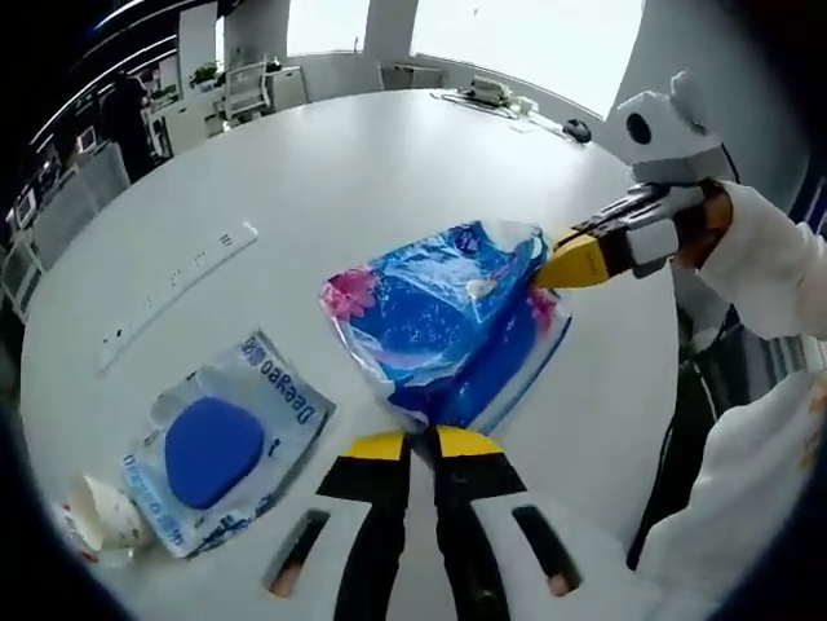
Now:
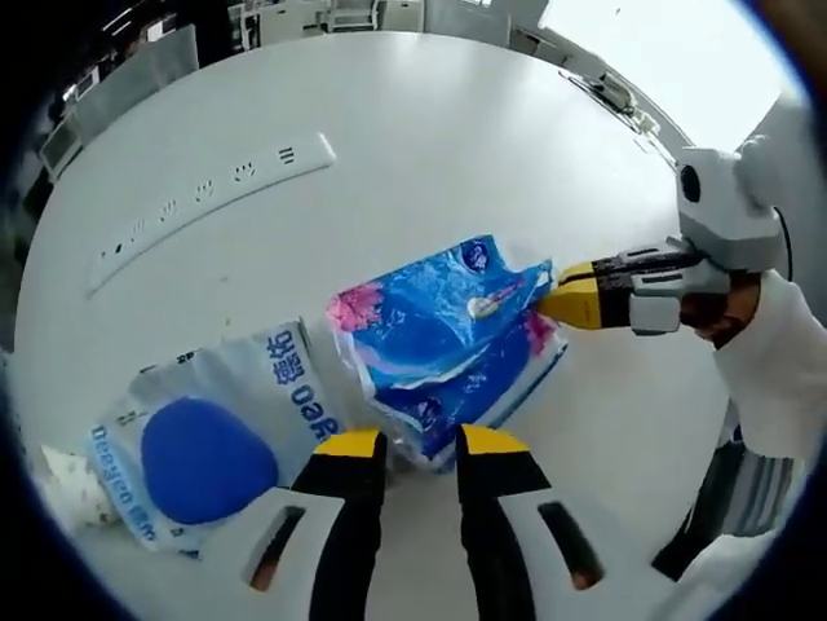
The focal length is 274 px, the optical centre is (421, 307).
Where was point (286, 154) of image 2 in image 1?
[225, 240]
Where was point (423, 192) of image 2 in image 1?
[322, 237]
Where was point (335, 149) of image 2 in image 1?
[256, 227]
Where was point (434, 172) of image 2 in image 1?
[327, 221]
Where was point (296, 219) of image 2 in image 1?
[244, 279]
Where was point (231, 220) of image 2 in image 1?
[202, 292]
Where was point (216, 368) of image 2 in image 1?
[214, 376]
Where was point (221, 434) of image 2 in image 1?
[225, 419]
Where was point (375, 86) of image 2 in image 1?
[274, 169]
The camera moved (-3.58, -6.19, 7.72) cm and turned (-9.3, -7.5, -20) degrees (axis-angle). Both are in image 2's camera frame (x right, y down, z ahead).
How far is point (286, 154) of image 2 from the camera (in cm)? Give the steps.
Match in image 1: (225, 240)
Lens distortion: too large to triangulate
Depth by eye ≈ 19.7 cm
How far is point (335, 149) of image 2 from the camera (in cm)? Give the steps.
Match in image 1: (256, 227)
Lens distortion: too large to triangulate
Depth by eye ≈ 20.9 cm
